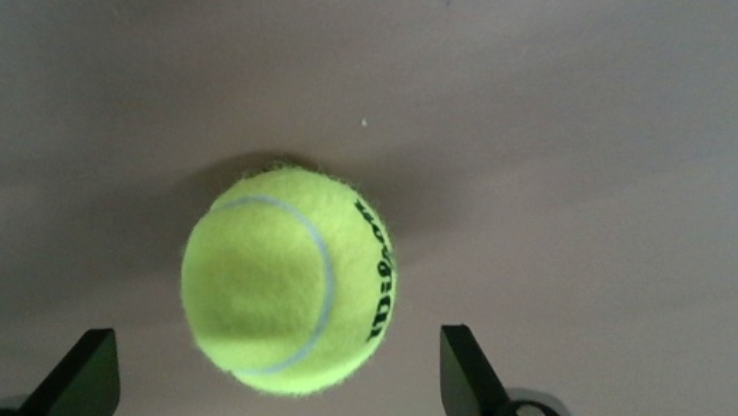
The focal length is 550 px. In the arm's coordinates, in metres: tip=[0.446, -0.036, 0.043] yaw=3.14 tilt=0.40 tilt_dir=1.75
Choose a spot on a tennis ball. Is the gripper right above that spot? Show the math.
Tennis ball: pixel (288, 278)
Spot straight below the gripper: (279, 337)
Gap right in the picture ~ 0.004 m
Gap up in the picture ~ 0.023 m
Picture right, in the arm's axes = (cos(yaw), sin(yaw)) = (cos(3.14), sin(3.14)) = (-1.000, 0.002)
Picture up, in the arm's axes = (-sin(yaw), cos(yaw)) = (-0.002, -1.000)
Move = gap right * picture right + gap up * picture up = 0.004 * (-1.000, 0.002) + 0.023 * (-0.002, -1.000) = (-0.004, -0.023) m
Target = tip + move = (0.446, -0.036) + (-0.004, -0.023) = (0.442, -0.059) m
Distance to move = sqrt((-0.004)**2 + (-0.023)**2) = 0.023 m
Lined up (within 0.02 m)? 0.023 >= 0.02, so no
